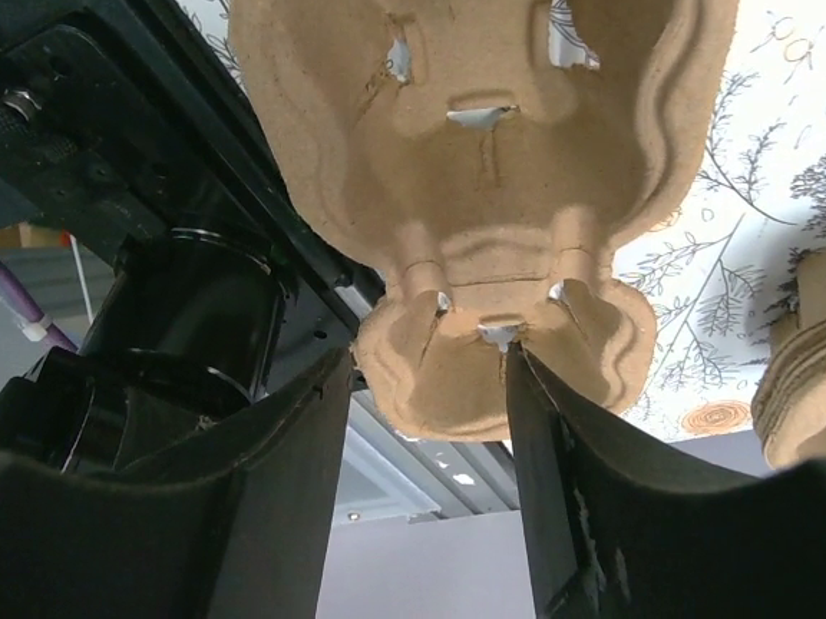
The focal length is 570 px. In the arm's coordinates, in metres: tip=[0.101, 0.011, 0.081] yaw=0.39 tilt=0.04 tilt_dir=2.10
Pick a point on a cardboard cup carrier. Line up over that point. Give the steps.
Cardboard cup carrier: pixel (476, 148)
Where the gripper would land: (428, 267)
Offset right in the image ≈ 0.015 m
Offset up in the image ≈ 0.022 m
Image right, in the arm's axes = (cos(yaw), sin(yaw)) = (cos(0.39), sin(0.39)) = (0.925, 0.380)
Image up, in the arm's axes = (-sin(yaw), cos(yaw)) = (-0.380, 0.925)
Move = offset right · image right + offset up · image up = 0.015 · (0.925, 0.380) + 0.022 · (-0.380, 0.925) = (0.006, 0.026) m
Goal = tip + move = (0.101, 0.011) + (0.006, 0.026) = (0.107, 0.037) m
Distance to move = √(0.006² + 0.026²) = 0.027 m
Lined up before the move (within 0.02 m)? 0.027 ≥ 0.02, so no
